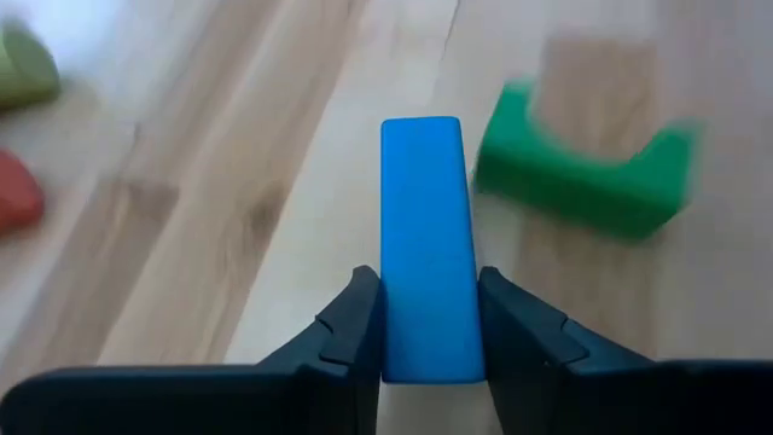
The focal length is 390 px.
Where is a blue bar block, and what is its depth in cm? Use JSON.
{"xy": [433, 355], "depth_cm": 9.0}
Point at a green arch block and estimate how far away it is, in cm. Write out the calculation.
Pixel: (621, 197)
Edges: (483, 139), (687, 186)
Size in pixels = sqrt((687 - 483)^2 + (186 - 139)^2) = 209 px
Actual size: about 6.0 cm
Depth = focal length * actual size / size in pixels = 390 * 6.0 / 209 = 11.2 cm
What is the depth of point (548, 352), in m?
0.062
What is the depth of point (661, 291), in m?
0.129
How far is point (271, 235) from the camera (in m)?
0.146
